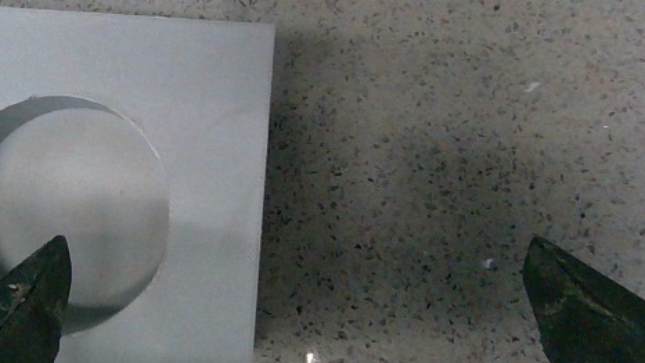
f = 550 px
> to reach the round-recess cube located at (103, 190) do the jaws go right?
No.
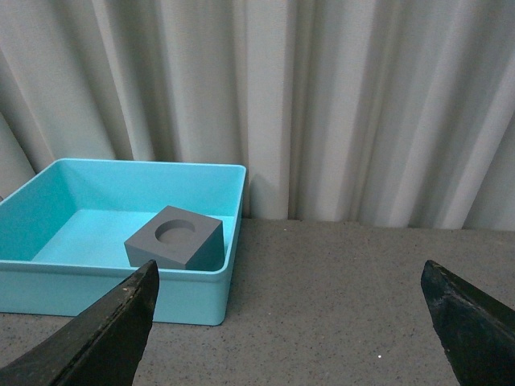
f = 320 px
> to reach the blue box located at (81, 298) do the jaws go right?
No.
